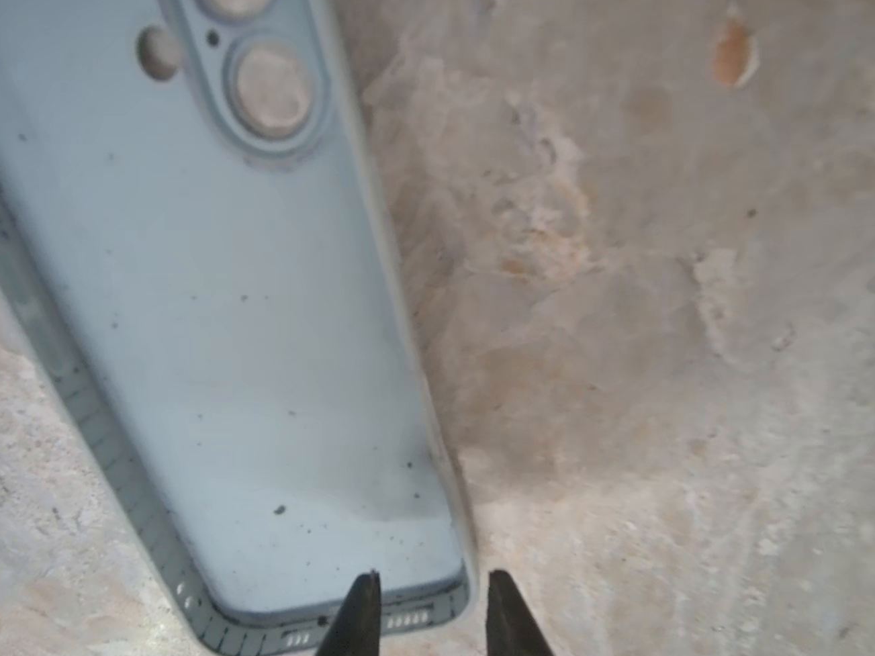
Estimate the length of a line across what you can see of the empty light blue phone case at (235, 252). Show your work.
Actual size ≈ 7.7 cm
Endpoints: (15, 315), (384, 211)
Apparent size = √((384 - 15)² + (315 - 211)²) = 383 px
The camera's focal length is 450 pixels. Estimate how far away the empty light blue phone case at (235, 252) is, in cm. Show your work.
Distance = focal length · actual size / apparent size = 450 · 7.7 / 383 = 9.0 cm
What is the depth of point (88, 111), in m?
0.083
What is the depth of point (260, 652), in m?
0.124
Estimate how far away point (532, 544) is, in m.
0.114
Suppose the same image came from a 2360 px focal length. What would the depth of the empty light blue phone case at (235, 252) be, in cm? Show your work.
Distance = focal length · actual size / apparent size = 2360 · 7.7 / 383 = 47.4 cm
